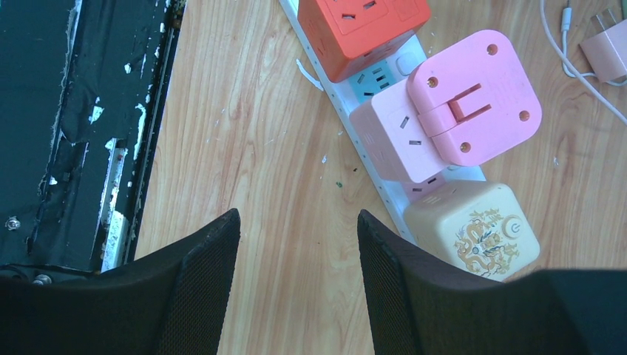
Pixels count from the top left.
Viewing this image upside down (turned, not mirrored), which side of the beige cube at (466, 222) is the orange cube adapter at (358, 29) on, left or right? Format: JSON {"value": "right"}
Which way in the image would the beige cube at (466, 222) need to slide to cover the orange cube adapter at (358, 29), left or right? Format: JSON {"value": "left"}
